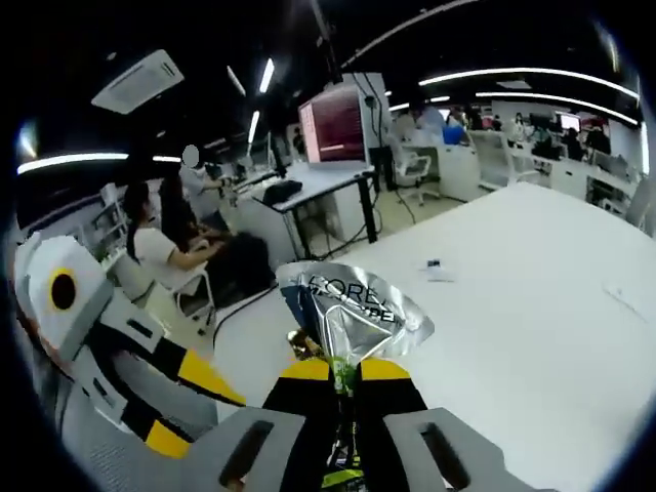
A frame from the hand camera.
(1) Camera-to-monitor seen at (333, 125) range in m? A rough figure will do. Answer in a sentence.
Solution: It's 0.52 meters away.
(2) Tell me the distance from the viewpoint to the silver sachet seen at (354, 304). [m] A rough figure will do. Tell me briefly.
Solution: Roughly 0.11 meters from the viewpoint.
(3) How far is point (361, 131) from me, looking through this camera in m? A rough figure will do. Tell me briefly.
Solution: 0.44 meters, roughly.
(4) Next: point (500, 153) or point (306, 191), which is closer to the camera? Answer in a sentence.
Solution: That's point (306, 191).
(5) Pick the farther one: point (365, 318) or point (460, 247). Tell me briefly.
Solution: Looks like point (460, 247).
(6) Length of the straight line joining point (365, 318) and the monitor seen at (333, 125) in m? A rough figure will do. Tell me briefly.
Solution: Just about 0.57 meters.
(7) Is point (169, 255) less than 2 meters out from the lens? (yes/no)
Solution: yes
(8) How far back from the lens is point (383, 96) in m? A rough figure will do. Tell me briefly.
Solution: 3.60 meters or so.
